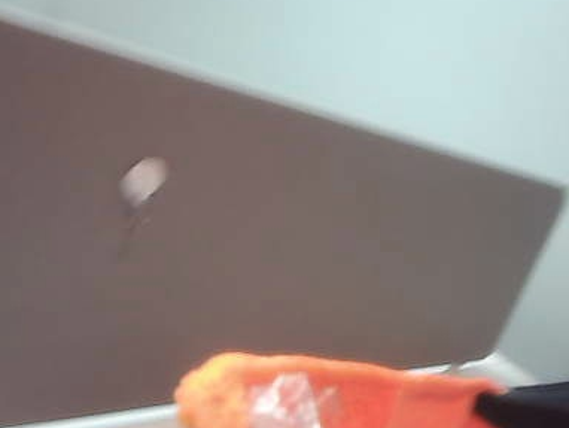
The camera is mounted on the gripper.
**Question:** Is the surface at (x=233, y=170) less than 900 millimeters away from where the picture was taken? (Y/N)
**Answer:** Y

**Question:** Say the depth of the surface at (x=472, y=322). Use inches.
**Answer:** Roughly 40.1 inches

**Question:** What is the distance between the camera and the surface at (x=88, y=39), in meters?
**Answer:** Roughly 0.445 meters

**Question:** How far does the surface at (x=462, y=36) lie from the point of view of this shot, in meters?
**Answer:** Roughly 1.267 meters

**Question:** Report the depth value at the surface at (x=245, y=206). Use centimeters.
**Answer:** Roughly 60.5 centimeters

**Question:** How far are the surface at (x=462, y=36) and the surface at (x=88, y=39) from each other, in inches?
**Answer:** Roughly 38.2 inches

